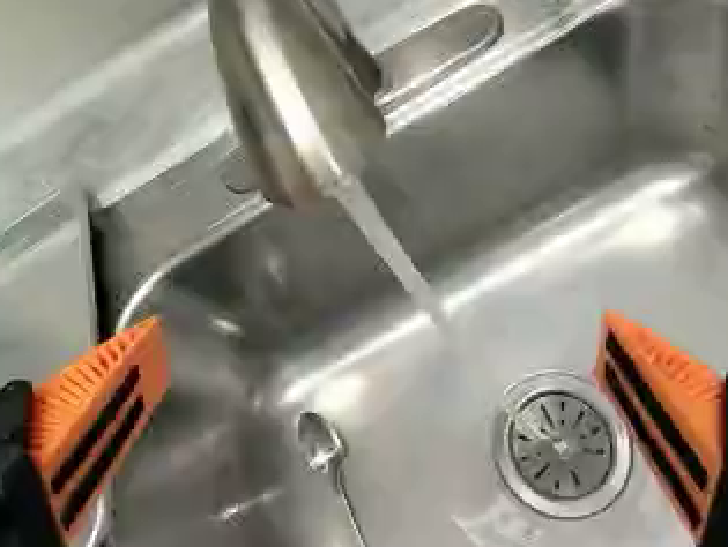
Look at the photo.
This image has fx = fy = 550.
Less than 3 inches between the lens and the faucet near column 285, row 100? no
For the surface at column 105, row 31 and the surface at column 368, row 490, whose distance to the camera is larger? the surface at column 368, row 490
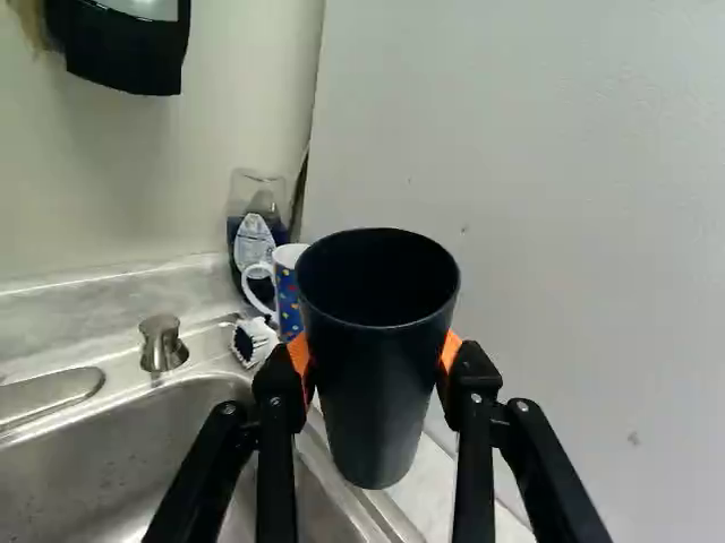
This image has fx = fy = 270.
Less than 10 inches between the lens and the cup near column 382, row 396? yes
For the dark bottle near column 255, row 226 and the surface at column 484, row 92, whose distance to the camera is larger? the dark bottle near column 255, row 226
